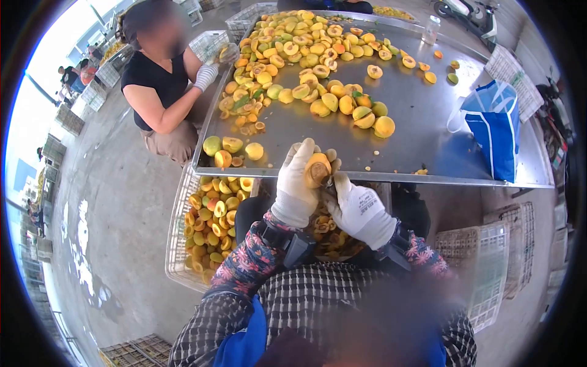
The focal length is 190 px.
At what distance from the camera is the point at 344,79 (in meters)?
0.628

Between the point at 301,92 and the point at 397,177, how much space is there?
15.40 inches

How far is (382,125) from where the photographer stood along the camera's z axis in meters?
0.484

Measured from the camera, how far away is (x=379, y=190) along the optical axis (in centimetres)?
65.7

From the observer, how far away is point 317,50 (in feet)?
2.080

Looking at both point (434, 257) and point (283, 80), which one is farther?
point (283, 80)

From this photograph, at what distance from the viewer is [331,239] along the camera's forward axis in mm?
600

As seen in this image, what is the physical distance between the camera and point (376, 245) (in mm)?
285

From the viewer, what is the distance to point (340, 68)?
656 mm

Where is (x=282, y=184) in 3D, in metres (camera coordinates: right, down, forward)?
(-0.017, 0.006, 0.294)

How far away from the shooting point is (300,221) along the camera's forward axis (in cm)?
29.8

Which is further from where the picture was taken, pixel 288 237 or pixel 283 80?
pixel 283 80

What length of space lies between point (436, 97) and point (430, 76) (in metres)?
0.117

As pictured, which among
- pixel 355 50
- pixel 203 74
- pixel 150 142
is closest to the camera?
pixel 203 74

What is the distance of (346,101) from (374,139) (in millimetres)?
148

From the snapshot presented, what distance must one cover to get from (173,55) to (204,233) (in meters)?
0.789

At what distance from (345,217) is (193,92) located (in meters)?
0.642

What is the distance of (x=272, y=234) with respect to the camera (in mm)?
293

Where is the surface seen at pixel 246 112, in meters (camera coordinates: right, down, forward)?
(-0.162, -0.235, 0.607)

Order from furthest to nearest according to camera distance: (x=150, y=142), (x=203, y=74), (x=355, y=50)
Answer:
1. (x=150, y=142)
2. (x=355, y=50)
3. (x=203, y=74)

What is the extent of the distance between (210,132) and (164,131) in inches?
8.92

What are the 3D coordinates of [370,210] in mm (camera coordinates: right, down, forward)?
(127, 49, 286)
